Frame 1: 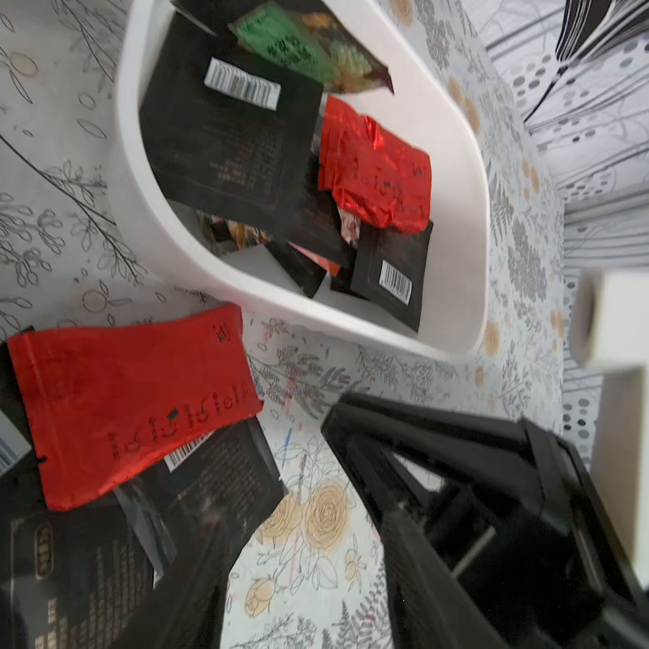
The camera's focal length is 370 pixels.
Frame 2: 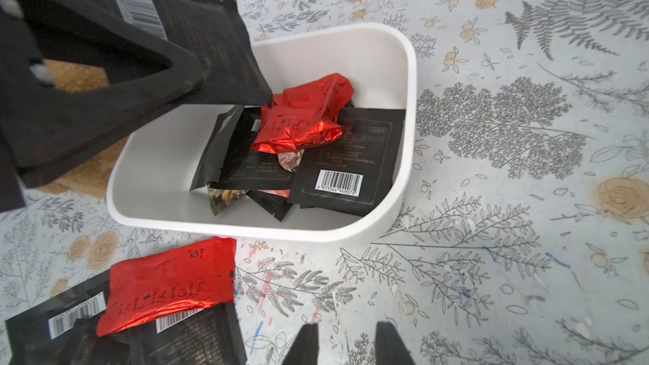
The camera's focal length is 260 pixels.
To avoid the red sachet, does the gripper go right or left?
right
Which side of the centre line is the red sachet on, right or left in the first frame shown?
left
